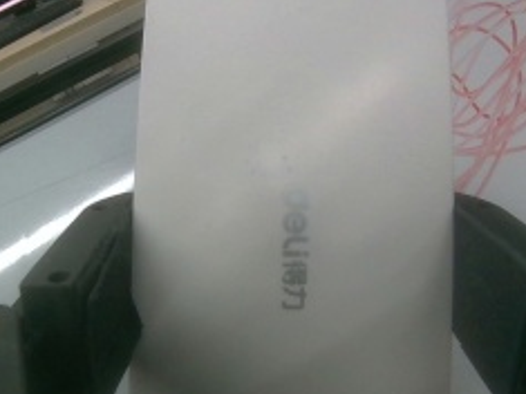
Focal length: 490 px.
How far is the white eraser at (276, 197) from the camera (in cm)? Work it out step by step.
Actual size ≈ 5.9 cm
Edge pixels: (137, 197), (451, 197)
Size in pixels = 451 − 137 = 314 px
Distance = focal length × actual size ÷ size in pixels = 490 × 5.9 ÷ 314 = 9.2 cm
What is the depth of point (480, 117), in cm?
17.8
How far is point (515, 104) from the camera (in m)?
0.18
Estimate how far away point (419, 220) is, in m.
0.09
